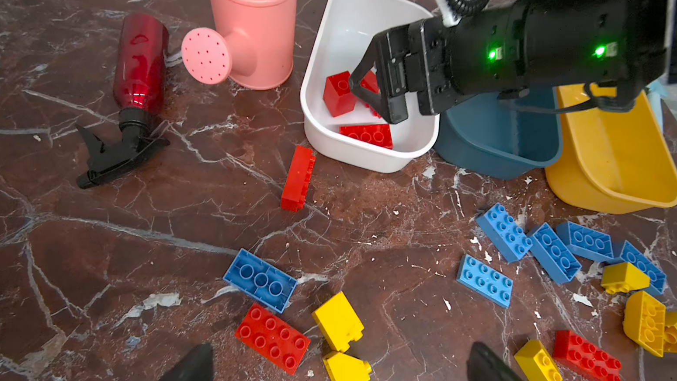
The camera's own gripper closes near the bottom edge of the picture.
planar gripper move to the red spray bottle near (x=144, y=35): 21.5 centimeters left, 8.8 centimeters up.
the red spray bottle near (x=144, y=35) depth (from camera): 33.1 centimeters.
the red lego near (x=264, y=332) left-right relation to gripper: Left.
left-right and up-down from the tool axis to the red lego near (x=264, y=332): 6.7 centimeters left, 14.0 centimeters down.
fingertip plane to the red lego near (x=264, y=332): 12.8 centimeters.
